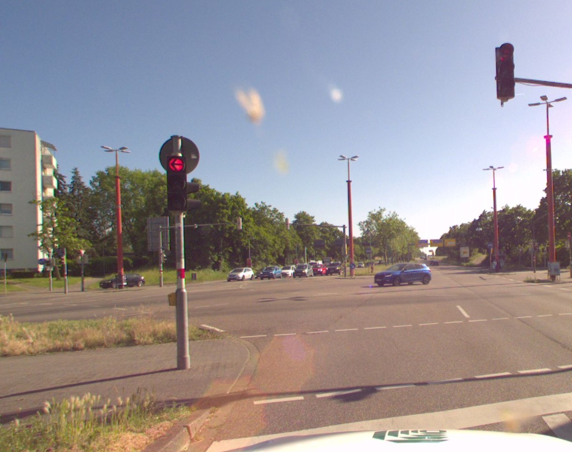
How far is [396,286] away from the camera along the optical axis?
2612cm

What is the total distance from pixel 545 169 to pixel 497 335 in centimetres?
2524

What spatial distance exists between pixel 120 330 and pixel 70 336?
96cm

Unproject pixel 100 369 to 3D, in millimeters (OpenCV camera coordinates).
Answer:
(-2697, 2214, 7795)

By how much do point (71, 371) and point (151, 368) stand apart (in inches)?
48.6

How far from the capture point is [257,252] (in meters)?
80.0

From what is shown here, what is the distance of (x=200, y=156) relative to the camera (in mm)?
7732

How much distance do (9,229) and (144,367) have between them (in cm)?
6626

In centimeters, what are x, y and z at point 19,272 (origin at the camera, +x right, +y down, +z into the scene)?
(-2907, 557, 6150)

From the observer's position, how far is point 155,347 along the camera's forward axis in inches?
380

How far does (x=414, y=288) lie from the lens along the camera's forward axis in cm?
2406

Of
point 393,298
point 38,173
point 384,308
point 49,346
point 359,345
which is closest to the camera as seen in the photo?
point 359,345

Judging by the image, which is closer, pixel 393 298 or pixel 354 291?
pixel 393 298

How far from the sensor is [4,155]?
2649 inches

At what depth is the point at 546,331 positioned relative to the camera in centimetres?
841

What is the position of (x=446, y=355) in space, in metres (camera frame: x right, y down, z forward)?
(2.58, 2.06, 6.75)

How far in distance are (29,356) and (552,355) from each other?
31.1ft

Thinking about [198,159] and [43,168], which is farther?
[43,168]

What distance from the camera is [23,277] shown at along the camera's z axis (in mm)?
61577

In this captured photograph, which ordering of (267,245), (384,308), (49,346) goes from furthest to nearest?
(267,245), (384,308), (49,346)

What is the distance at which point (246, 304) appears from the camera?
1845 centimetres

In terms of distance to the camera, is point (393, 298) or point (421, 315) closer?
point (421, 315)

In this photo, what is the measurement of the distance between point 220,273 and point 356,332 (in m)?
63.7
